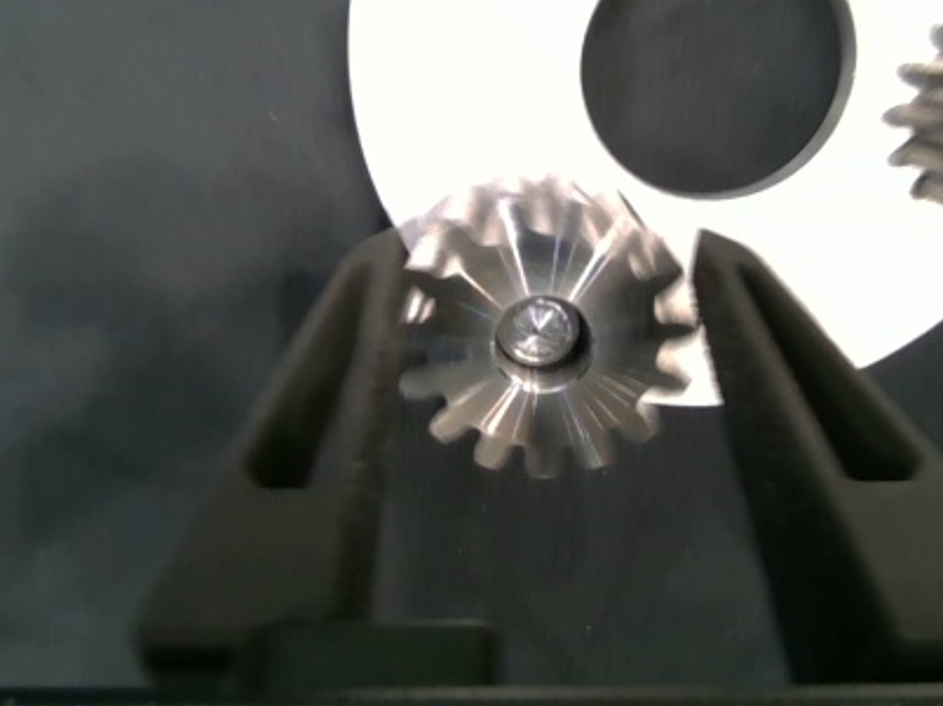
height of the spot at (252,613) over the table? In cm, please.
10.4

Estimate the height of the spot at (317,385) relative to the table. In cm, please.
7.4

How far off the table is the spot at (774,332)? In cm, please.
6.0

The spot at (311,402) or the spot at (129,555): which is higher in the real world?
spot at (311,402)

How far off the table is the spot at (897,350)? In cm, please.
0.0

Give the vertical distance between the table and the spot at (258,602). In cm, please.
10.3

